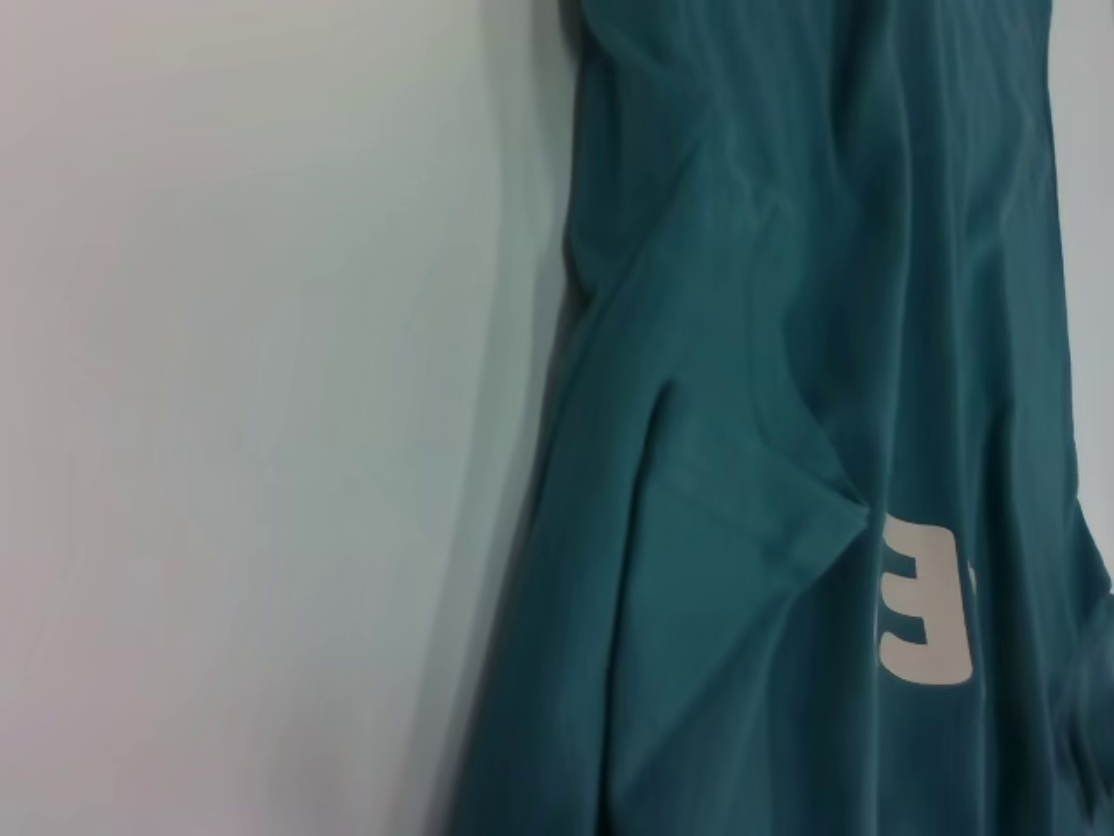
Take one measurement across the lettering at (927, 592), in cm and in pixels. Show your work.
Real span ~ 5.4 cm
Endpoints: (925, 683), (929, 524)
Span in pixels = sqrt((929 - 925)**2 + (683 - 524)**2) = 159 px
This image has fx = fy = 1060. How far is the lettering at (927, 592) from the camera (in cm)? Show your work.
Depth = focal length * real span / span in pixels = 1060 * 5.4 / 159 = 36.0 cm
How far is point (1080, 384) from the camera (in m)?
0.612
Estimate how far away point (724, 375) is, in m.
0.266
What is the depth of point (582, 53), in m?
0.250
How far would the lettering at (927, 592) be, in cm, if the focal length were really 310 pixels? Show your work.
Depth = focal length * real span / span in pixels = 310 * 5.4 / 159 = 10.5 cm
